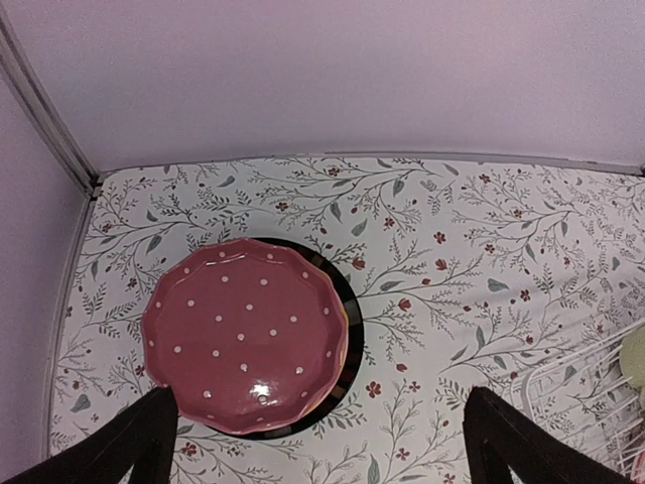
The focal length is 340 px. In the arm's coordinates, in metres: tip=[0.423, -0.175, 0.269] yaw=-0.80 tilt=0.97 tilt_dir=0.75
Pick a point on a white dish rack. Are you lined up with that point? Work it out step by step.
White dish rack: pixel (578, 397)
Going straight down, the gripper lands at: (312, 417)
Offset right in the image ≈ 0.340 m
Offset up in the image ≈ -0.016 m (measured parallel to the ground, though from here the point appears above the landing spot)
Image right, in the arm's axes = (cos(yaw), sin(yaw)) = (cos(-0.80), sin(-0.80)) = (0.697, -0.717)
Image up, in the arm's axes = (-sin(yaw), cos(yaw)) = (0.717, 0.697)
Move = offset right * image right + offset up * image up = 0.340 * (0.697, -0.717) + (-0.016) * (0.717, 0.697) = (0.226, -0.255) m
Target = tip + move = (0.423, -0.175) + (0.226, -0.255) = (0.649, -0.430) m
Distance to move = sqrt(0.226^2 + (-0.255)^2) = 0.341 m
Lined up (within 0.02 m)? 0.341 >= 0.02, so no
